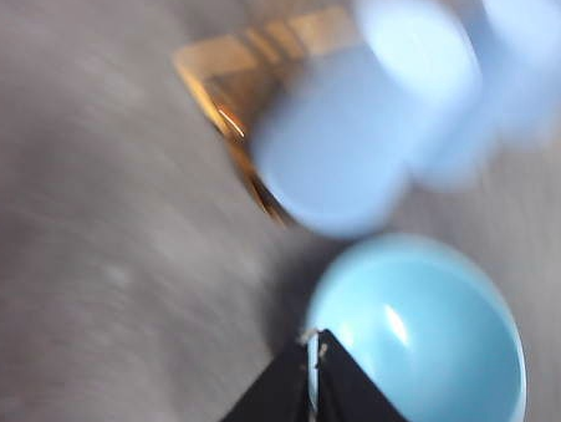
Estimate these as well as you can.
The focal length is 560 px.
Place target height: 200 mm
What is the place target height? The place target height is 200 mm.
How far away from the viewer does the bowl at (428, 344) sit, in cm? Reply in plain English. It's 33.2 cm away.
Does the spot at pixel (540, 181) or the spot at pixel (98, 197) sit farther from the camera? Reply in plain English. The spot at pixel (540, 181).
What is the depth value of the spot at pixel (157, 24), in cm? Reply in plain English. Close to 39.2 cm.
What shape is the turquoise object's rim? Round
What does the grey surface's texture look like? The grey surface looks blurry and mottled, with lighter and darker patches.
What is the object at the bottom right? Bowl
